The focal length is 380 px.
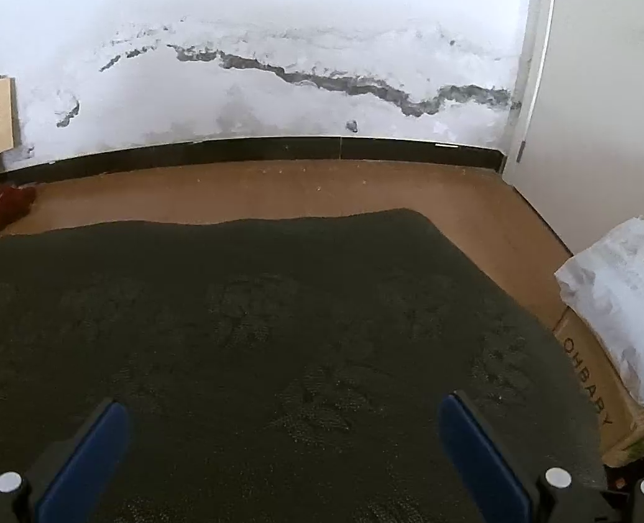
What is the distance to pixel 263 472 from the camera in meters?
0.232

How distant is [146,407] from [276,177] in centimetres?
129.1

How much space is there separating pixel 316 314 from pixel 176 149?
54.53 inches

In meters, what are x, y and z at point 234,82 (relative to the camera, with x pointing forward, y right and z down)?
(1.362, -0.329, -0.712)

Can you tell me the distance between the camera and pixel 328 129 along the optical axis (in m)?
1.543

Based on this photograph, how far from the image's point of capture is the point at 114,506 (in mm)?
193

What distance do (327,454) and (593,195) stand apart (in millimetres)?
1373

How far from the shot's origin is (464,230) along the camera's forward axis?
1.295m

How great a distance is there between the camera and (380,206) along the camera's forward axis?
136.3cm

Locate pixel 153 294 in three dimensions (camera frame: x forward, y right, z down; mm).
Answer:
(353, -167, 31)

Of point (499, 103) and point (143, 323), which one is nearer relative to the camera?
point (143, 323)

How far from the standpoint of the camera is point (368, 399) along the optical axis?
285mm

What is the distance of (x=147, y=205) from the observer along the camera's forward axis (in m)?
1.288

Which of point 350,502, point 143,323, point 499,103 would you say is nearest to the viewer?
point 350,502

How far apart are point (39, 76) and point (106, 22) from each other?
1.247ft

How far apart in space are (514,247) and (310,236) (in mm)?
1076

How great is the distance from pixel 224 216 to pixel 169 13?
2.742 ft

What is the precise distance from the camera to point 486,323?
0.357 meters

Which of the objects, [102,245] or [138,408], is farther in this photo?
[102,245]

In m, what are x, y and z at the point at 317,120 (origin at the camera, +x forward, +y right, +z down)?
(1.511, -0.011, -0.588)

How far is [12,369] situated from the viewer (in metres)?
0.261

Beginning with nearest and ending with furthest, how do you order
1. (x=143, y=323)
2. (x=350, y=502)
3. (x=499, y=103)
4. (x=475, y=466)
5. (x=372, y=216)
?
1. (x=475, y=466)
2. (x=350, y=502)
3. (x=143, y=323)
4. (x=372, y=216)
5. (x=499, y=103)

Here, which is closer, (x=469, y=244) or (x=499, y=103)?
(x=469, y=244)
